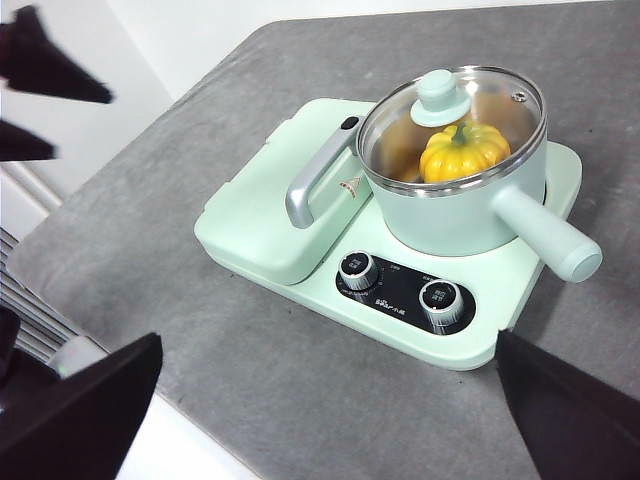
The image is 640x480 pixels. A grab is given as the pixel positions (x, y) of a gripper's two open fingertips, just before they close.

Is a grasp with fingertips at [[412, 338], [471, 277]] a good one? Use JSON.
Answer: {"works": false, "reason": "blocked"}

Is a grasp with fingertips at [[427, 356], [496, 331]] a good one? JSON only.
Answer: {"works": false, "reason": "misses"}

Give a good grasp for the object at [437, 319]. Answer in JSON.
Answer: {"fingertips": [[410, 313], [475, 298]]}

